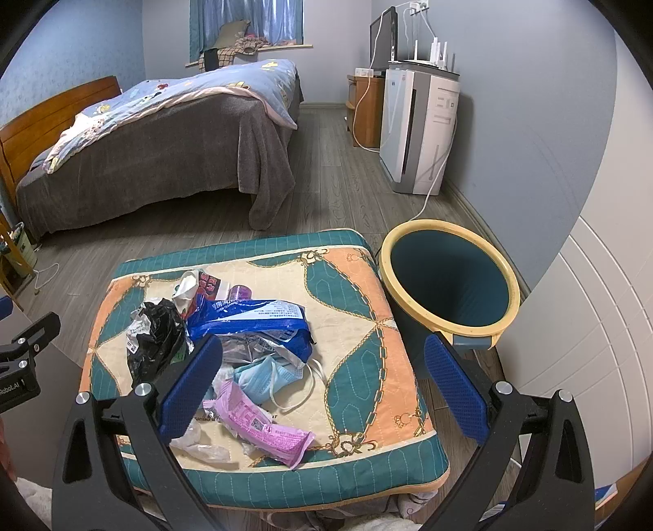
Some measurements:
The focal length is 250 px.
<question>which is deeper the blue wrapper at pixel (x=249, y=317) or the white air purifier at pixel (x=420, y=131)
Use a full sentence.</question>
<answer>Looking at the blue wrapper at pixel (x=249, y=317) and the white air purifier at pixel (x=420, y=131), the one further back is the white air purifier.</answer>
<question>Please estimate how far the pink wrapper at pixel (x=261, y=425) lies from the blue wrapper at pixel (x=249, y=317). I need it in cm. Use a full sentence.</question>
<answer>The Euclidean distance from the pink wrapper at pixel (x=261, y=425) to the blue wrapper at pixel (x=249, y=317) measures 12.2 cm.</answer>
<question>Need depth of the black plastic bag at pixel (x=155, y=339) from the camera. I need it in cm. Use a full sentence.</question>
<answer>The black plastic bag at pixel (x=155, y=339) sits 24.5 cm from the camera.</answer>
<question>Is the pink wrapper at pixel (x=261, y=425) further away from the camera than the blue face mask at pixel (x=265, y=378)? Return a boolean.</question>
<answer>false</answer>
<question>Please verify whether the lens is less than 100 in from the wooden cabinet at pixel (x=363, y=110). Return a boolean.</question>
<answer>true</answer>
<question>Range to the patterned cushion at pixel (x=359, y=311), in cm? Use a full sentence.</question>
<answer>The estimated depth of the patterned cushion at pixel (x=359, y=311) from the camera is 34.1 cm.</answer>
